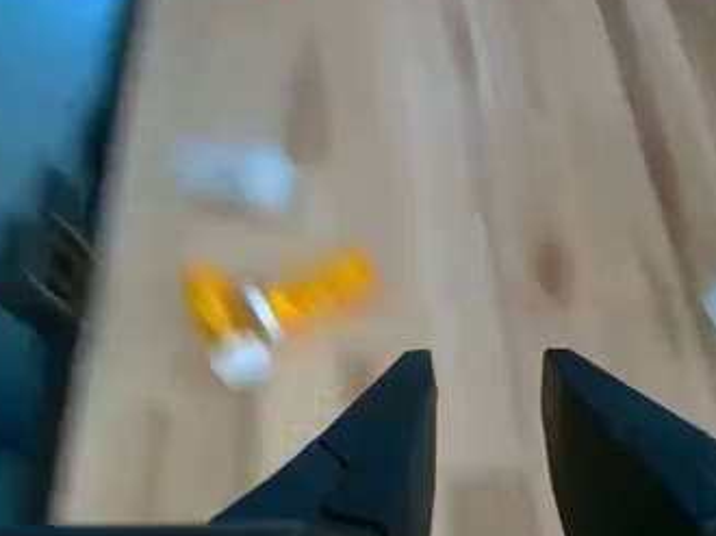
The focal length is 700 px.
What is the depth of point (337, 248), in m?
0.390
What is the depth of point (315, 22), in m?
0.484
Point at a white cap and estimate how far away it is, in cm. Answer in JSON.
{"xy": [241, 352], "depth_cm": 35.1}
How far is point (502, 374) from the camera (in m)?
0.347
